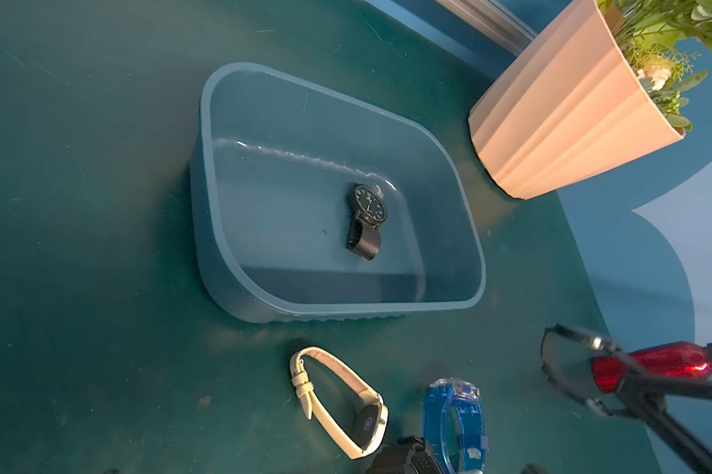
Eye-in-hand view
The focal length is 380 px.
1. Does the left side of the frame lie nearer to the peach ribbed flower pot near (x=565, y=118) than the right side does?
no
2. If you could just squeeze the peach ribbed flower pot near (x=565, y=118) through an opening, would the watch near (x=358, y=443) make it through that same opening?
yes
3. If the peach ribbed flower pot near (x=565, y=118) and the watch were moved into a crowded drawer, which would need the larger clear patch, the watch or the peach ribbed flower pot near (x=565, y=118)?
the peach ribbed flower pot
